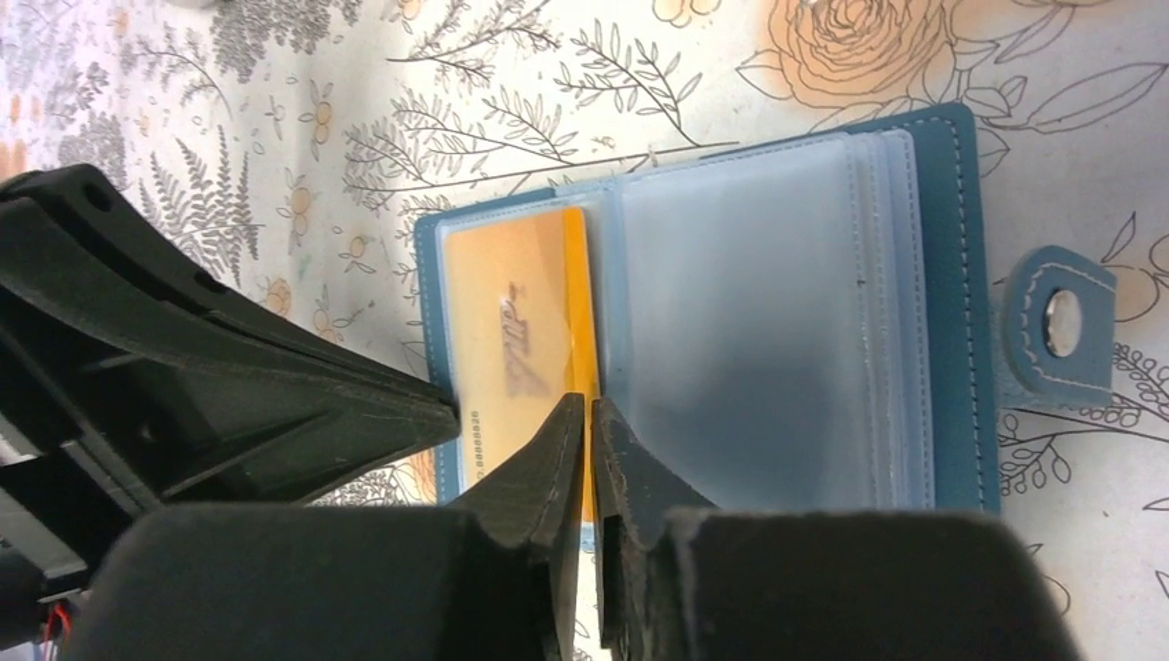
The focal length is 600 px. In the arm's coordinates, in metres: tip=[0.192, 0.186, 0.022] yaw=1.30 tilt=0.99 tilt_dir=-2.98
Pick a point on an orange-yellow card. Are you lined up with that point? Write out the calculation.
Orange-yellow card: at (517, 260)
Spot straight below the gripper: (625, 402)
Offset right in the picture ≈ -0.030 m
Offset up in the picture ≈ 0.040 m
Picture right, in the arm's axes = (cos(yaw), sin(yaw)) = (cos(1.30), sin(1.30)) = (0.267, 0.964)
Picture up, in the arm's axes = (-sin(yaw), cos(yaw)) = (-0.964, 0.267)
Move = offset right · picture right + offset up · picture up = -0.030 · (0.267, 0.964) + 0.040 · (-0.964, 0.267) = (-0.047, -0.018) m
New position = tip + move = (0.192, 0.186) + (-0.047, -0.018) = (0.145, 0.168) m
Length of the move = √((-0.047)² + (-0.018)²) = 0.050 m
Lined up (within 0.02 m)? 0.050 ≥ 0.02, so no
